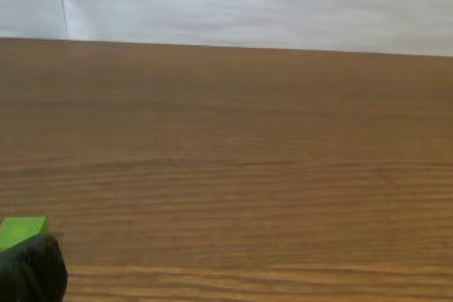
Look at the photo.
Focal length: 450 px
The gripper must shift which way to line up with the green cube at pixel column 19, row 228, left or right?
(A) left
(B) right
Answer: (A)
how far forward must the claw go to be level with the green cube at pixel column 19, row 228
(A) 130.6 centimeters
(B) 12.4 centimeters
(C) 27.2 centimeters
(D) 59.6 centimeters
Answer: (B)
